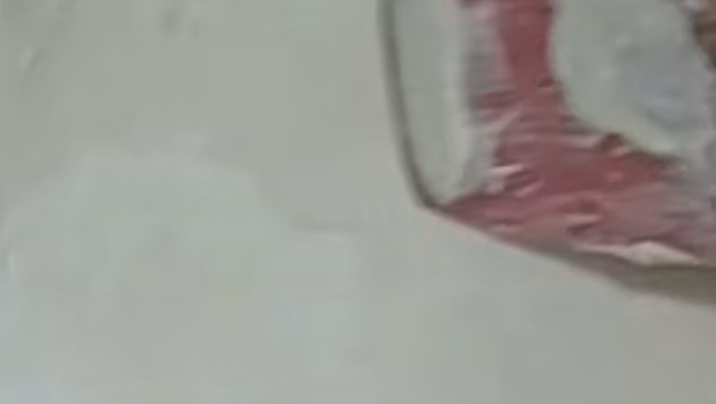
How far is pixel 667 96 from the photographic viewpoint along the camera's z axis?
0.329m

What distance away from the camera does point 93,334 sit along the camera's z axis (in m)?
0.318

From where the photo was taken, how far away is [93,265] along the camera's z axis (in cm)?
32.4

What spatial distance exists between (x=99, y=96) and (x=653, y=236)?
12.0cm

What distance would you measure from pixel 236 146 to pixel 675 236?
0.092 m

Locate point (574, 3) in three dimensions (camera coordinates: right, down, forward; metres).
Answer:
(0.046, -0.042, 0.341)

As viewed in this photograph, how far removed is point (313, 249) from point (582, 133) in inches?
2.38

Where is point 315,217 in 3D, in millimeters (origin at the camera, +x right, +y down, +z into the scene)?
(-9, 3, 330)

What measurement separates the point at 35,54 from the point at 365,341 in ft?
0.321

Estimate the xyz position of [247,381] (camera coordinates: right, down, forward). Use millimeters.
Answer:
(-22, 36, 314)

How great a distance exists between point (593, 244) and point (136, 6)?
0.112 meters

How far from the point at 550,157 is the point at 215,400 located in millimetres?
86

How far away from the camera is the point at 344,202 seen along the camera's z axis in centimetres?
33.2

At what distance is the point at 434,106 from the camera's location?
0.340 metres

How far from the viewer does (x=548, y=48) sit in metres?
0.339

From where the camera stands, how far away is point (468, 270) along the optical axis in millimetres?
327

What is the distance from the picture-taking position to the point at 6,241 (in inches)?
12.91

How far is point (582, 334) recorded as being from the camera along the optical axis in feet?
1.059
